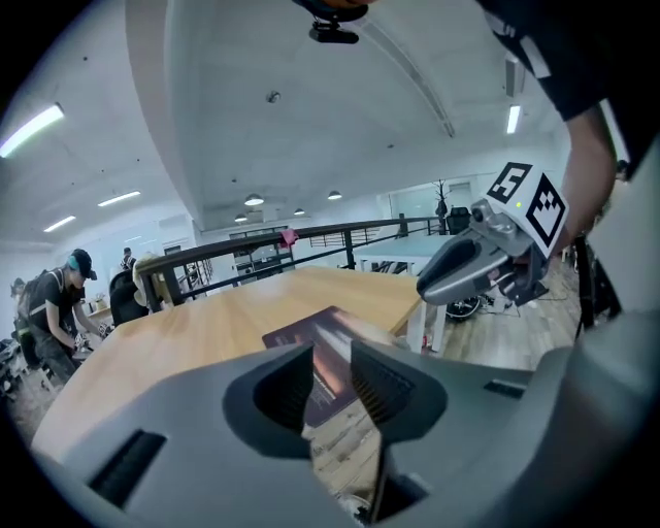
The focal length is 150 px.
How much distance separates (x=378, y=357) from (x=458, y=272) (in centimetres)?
14.2

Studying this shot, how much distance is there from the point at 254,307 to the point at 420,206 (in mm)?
6351

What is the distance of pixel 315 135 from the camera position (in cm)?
340.3

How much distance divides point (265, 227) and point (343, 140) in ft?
14.98

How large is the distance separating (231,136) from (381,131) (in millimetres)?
3864

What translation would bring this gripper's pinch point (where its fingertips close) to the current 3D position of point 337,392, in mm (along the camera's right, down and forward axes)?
(1, 128, 73)

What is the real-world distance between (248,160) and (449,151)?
5.99 meters

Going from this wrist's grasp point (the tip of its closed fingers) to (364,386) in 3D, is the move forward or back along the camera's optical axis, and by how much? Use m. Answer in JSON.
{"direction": "back", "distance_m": 0.024}

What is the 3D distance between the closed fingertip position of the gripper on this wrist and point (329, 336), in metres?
0.23

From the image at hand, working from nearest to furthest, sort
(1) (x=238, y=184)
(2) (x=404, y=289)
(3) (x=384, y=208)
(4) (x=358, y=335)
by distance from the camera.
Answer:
(4) (x=358, y=335)
(2) (x=404, y=289)
(1) (x=238, y=184)
(3) (x=384, y=208)

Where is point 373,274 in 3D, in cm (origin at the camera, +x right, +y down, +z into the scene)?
(19.2, 5.0, 69.5)

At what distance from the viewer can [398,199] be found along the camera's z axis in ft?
18.99

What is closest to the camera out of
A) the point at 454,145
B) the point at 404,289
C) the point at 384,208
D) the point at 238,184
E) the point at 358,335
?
the point at 358,335

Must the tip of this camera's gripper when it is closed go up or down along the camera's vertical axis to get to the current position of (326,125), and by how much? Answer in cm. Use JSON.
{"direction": "up", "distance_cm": 347.0}

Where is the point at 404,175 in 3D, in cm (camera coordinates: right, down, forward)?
(259.7, -314.3, 480.8)

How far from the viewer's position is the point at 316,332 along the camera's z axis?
1.113 feet

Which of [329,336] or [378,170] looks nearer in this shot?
[329,336]

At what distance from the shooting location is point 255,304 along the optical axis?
1.973ft

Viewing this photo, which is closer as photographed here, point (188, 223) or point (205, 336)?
point (205, 336)

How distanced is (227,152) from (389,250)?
14.852 ft

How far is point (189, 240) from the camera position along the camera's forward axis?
13.708 ft

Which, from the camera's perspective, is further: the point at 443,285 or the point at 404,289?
the point at 404,289

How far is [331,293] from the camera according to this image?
576mm

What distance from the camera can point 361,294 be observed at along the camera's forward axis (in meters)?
0.51

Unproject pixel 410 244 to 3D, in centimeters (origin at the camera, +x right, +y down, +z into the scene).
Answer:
(78.8, -19.0, 144.4)

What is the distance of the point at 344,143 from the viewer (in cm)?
395.2

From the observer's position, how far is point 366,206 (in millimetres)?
6169
